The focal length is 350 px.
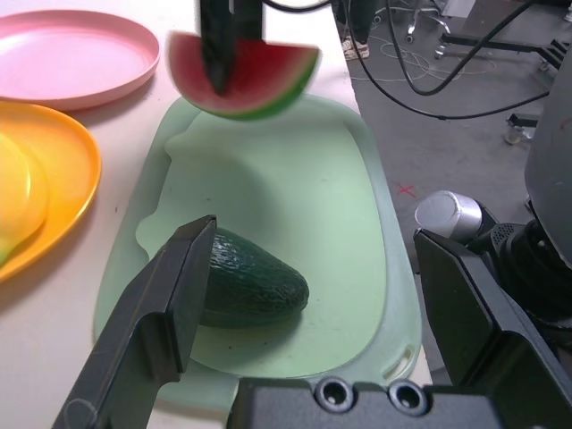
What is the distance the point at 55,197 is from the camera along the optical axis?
0.262 meters

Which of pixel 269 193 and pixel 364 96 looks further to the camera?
pixel 364 96

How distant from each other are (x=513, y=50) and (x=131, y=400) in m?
3.343

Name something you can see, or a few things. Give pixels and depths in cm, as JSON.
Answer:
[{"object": "avocado", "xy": [251, 291], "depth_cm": 18.6}]

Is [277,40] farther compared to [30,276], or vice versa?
[277,40]

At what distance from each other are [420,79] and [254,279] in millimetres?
2452

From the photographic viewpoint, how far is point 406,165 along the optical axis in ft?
5.624

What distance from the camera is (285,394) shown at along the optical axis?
59 mm

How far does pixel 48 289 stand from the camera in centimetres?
22.5

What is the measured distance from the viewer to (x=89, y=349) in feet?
0.669

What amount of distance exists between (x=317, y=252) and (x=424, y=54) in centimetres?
272.2

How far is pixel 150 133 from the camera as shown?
0.335 metres

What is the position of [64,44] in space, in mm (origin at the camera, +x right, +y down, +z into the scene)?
(-255, -199, 404)

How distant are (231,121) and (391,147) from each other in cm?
158.8

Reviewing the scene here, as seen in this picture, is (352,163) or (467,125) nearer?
(352,163)

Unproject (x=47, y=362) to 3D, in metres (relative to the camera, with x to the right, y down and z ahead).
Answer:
(-0.134, 0.083, 0.197)

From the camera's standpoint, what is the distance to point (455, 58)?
250.0 cm

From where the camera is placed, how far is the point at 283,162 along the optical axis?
327 mm
